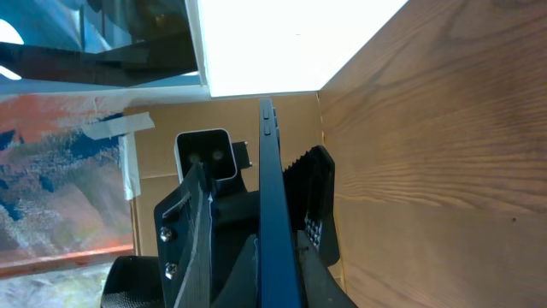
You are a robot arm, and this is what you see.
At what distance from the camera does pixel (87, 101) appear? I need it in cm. Roughly 82.2 centimetres.
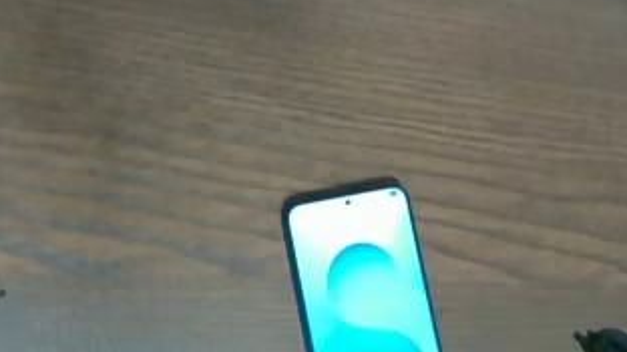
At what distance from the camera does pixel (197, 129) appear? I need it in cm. Roughly 34.5 centimetres.
